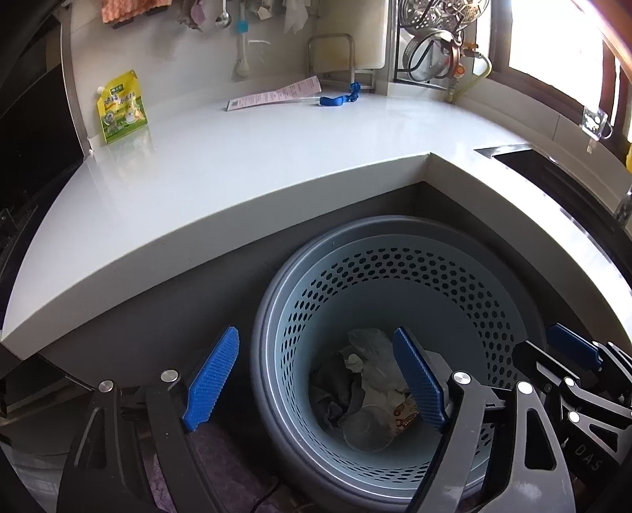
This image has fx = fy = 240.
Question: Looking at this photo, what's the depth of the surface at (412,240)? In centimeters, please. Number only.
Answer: 25.3

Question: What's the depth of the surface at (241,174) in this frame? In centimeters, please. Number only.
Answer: 17.8

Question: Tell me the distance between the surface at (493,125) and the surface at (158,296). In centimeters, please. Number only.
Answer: 77.7

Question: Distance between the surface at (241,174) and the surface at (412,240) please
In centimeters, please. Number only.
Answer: 18.8

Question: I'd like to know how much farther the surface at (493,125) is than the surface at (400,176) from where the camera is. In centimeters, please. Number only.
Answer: 22.2

